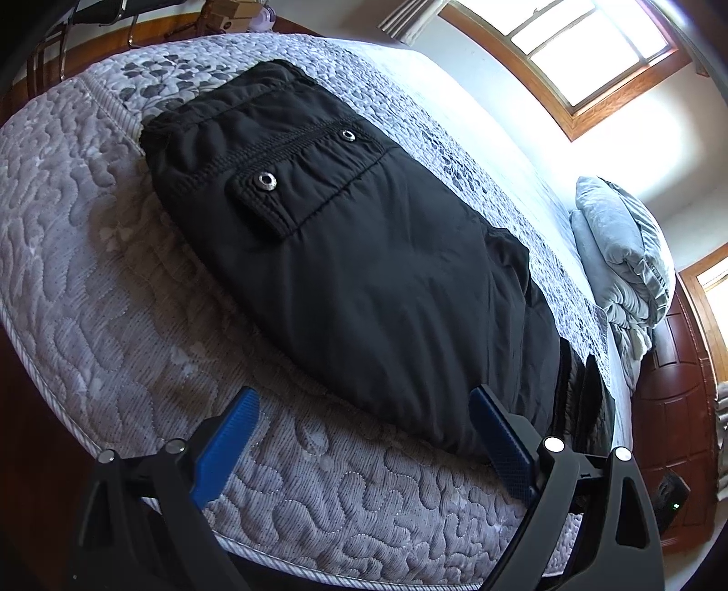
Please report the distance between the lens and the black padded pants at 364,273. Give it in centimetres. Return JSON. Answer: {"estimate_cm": 14}
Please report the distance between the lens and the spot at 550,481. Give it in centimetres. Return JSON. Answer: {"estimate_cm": 5}
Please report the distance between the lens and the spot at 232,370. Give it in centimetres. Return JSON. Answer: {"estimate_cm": 13}
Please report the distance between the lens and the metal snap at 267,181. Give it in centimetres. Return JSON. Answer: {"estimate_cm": 12}
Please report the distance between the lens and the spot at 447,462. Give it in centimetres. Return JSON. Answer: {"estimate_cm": 19}
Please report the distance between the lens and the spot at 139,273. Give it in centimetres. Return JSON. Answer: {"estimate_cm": 12}
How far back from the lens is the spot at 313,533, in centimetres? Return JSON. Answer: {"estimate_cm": 12}
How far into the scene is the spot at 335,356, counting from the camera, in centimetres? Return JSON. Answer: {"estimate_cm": 13}
